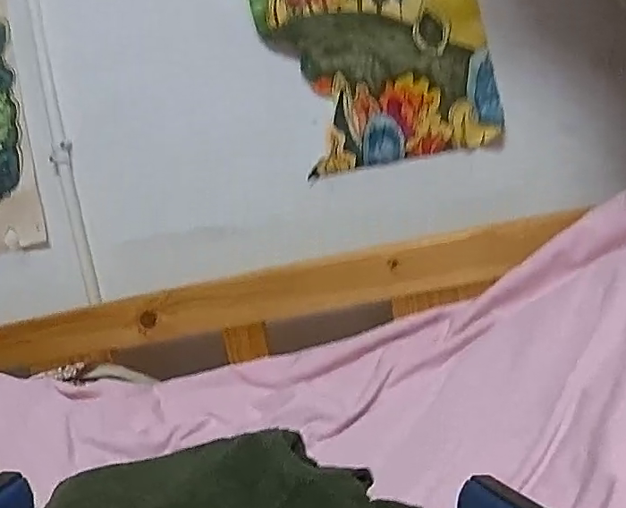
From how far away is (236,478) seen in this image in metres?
0.414

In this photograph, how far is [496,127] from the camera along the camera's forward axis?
0.750m

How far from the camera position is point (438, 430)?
557 millimetres

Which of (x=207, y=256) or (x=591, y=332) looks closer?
(x=591, y=332)

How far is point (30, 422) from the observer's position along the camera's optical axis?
25.90 inches

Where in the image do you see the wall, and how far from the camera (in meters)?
[148, 57], 0.788 meters

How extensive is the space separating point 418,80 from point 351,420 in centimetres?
39.5

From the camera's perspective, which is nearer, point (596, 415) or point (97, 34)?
point (596, 415)

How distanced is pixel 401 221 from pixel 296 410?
0.267m

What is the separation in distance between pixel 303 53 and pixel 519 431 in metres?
0.490

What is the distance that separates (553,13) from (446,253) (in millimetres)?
321

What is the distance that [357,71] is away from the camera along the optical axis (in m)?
0.761

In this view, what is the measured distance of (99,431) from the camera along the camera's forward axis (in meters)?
0.667

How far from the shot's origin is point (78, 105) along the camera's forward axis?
2.646 ft

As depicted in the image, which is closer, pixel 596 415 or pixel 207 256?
pixel 596 415

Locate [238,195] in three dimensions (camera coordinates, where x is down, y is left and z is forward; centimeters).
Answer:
(-7.1, 8.9, 79.7)

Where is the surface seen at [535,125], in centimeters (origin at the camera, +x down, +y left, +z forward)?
(-15.3, -26.1, 74.3)

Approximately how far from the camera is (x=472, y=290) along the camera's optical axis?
0.703 metres
